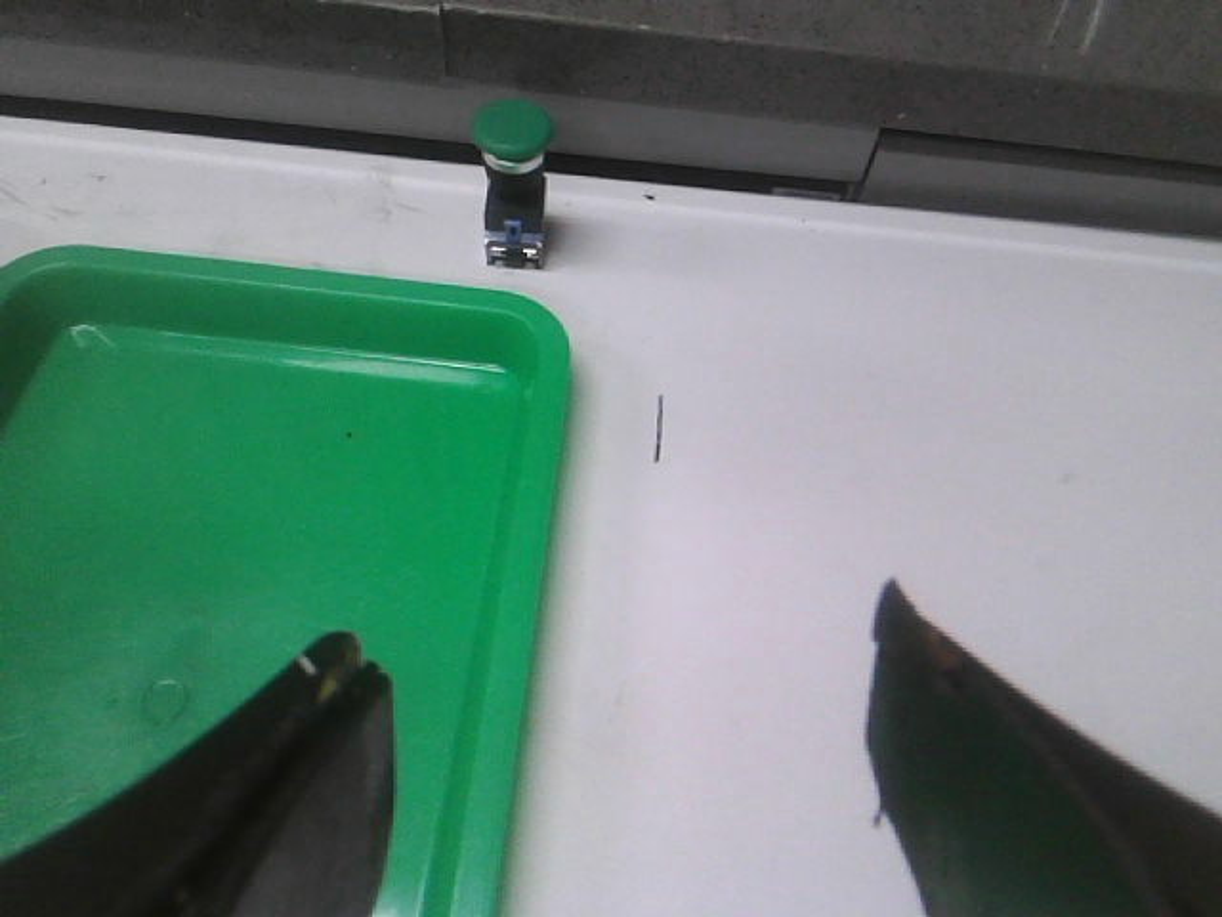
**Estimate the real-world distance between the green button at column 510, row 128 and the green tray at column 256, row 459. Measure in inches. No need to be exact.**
7

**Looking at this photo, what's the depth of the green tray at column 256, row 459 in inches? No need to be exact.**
16

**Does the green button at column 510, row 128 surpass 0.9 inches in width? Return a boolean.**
true

